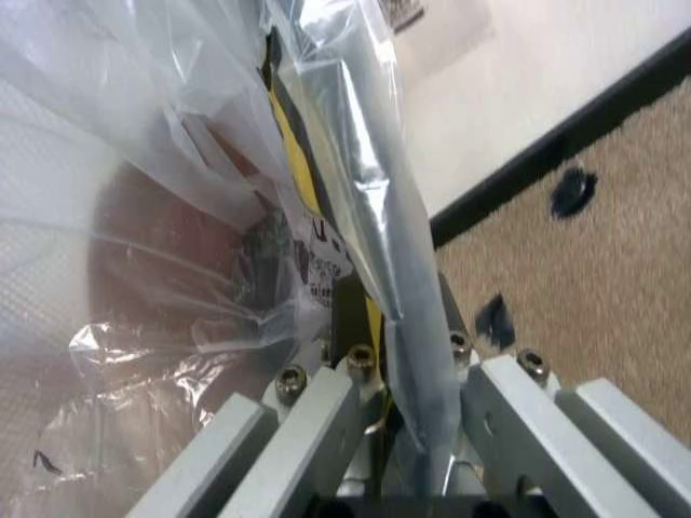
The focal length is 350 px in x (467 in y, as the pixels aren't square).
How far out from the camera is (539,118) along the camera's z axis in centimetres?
43.4

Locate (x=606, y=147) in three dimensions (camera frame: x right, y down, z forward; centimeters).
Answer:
(33.3, -10.7, 43.6)

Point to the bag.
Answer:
[356,183]

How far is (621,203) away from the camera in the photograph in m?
0.403

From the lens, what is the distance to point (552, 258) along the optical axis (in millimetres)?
439

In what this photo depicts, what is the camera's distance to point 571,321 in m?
0.400

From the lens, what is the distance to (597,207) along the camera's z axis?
42.0 cm

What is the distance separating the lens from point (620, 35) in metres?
0.374

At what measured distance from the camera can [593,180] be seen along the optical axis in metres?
0.433

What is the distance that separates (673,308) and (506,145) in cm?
21.8

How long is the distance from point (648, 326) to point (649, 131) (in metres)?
0.182

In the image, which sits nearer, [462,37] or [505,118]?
[462,37]

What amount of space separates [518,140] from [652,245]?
168 mm

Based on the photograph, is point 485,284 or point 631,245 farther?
point 485,284

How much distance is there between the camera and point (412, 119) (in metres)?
0.432

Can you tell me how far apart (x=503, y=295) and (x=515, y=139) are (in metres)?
0.153

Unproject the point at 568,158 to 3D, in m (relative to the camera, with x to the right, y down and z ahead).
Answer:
(0.301, -0.102, 0.460)
